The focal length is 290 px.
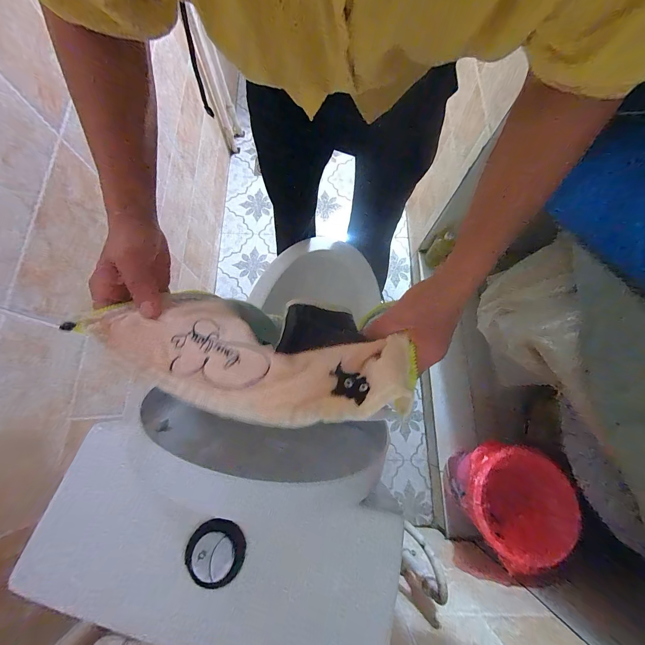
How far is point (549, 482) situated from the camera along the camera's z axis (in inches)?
28.02

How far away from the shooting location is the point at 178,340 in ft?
0.878

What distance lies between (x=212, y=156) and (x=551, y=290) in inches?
46.21

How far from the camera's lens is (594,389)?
54.9 cm

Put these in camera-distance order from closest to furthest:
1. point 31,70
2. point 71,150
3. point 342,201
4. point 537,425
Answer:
point 31,70 < point 71,150 < point 537,425 < point 342,201

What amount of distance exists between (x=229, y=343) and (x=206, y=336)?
2.8 centimetres

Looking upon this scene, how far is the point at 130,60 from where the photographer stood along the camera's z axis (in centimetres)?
29.0

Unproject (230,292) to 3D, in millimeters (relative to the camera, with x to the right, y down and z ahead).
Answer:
(-364, -120, 1153)

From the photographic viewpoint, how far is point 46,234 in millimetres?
455

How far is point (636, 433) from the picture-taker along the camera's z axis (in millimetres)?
485

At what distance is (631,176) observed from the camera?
1.727ft

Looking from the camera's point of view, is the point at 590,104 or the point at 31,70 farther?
the point at 31,70

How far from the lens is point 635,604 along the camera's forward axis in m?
0.500

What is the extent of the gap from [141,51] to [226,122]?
3.409 ft

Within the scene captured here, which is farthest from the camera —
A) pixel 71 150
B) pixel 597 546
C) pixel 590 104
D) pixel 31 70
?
pixel 597 546

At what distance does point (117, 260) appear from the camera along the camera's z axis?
28.2 centimetres

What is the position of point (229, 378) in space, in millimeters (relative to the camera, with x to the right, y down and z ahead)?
(-78, 47, 244)

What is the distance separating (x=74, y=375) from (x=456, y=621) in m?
0.824

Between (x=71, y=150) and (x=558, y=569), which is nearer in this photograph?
(x=71, y=150)

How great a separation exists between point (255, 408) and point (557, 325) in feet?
2.295

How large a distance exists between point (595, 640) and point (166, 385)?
82.8cm

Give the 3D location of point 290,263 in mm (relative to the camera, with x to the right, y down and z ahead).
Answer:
(-86, -158, 773)
